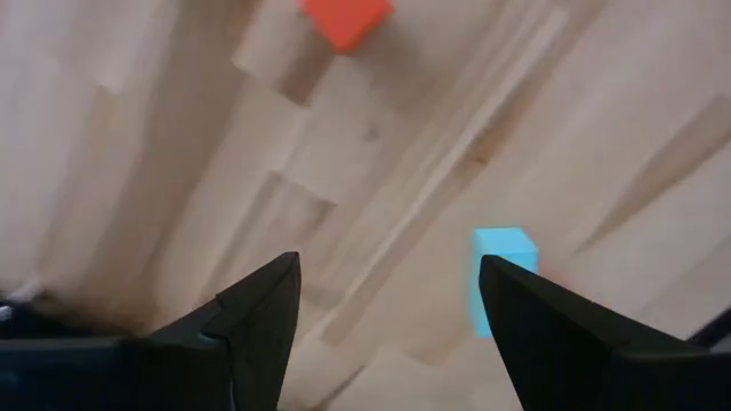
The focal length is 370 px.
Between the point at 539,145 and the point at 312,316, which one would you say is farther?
the point at 312,316

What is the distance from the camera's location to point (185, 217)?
8.67 inches

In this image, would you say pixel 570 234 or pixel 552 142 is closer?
pixel 552 142

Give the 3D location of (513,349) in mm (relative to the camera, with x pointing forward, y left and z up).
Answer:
(88, -35, -34)

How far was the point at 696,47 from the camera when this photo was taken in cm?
18.8

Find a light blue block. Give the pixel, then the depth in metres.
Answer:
(503, 241), 0.222 metres

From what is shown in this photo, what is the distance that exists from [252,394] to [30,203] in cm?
22.8

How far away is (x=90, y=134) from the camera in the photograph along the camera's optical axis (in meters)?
0.198

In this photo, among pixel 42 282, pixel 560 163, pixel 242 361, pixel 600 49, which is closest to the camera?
pixel 242 361

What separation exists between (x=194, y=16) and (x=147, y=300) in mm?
179

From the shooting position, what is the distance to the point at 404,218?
225 mm

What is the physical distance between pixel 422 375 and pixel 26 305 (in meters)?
0.276

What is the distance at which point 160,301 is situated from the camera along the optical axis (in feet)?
0.803

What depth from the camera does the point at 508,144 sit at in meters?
0.208

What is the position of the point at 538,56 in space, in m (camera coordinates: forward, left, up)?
(0.189, -0.088, 0.079)

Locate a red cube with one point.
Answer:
[346, 17]

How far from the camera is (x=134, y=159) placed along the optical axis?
0.672 feet

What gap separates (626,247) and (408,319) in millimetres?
149

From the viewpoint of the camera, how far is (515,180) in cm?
21.7
